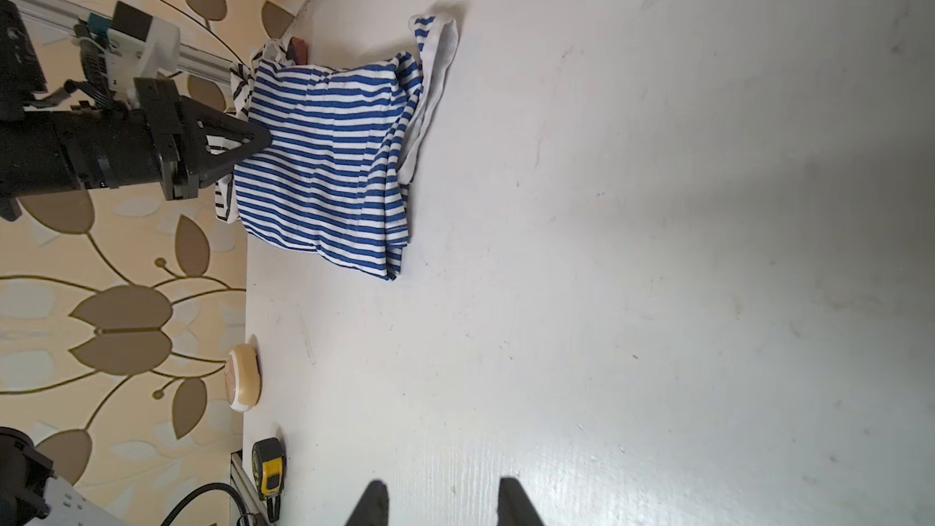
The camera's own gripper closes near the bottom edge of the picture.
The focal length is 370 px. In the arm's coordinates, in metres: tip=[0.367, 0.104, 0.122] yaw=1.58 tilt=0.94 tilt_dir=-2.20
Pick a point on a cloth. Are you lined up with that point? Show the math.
Cloth: at (317, 194)
Going straight down, the gripper lands at: (619, 419)
Offset right in the picture ≈ -0.269 m
Offset up in the picture ≈ 0.151 m
Picture right, in the arm's axes = (cos(yaw), sin(yaw)) = (cos(1.58), sin(1.58)) = (-0.009, 1.000)
Picture up, in the arm's axes = (-sin(yaw), cos(yaw)) = (-1.000, -0.009)
Move = offset right · picture right + offset up · picture up = -0.269 · (-0.009, 1.000) + 0.151 · (-1.000, -0.009) = (-0.149, -0.270) m
Target = tip + move = (0.367, 0.104) + (-0.149, -0.270) = (0.218, -0.166) m
Distance to move = √((-0.149)² + (-0.270)²) = 0.308 m
Lined up (within 0.02 m)? 0.308 ≥ 0.02, so no
